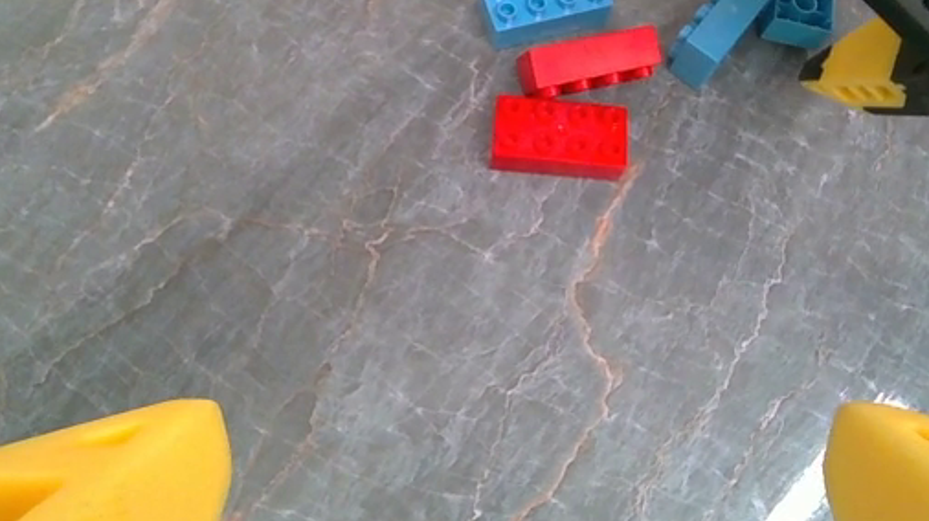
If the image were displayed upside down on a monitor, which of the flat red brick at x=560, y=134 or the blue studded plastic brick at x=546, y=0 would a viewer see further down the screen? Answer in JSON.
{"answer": "the blue studded plastic brick"}
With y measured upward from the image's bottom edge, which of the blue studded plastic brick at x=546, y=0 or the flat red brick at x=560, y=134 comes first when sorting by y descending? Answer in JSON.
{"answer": "the blue studded plastic brick"}
